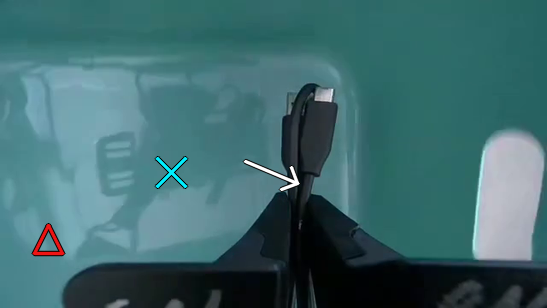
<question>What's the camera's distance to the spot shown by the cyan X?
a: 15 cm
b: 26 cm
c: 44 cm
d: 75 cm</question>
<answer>a</answer>
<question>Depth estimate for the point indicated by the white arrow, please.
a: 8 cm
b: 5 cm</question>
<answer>a</answer>
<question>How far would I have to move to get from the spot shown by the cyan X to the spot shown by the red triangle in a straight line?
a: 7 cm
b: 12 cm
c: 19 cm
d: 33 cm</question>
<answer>a</answer>
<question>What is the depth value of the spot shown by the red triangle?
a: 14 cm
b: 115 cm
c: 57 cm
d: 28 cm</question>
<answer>a</answer>
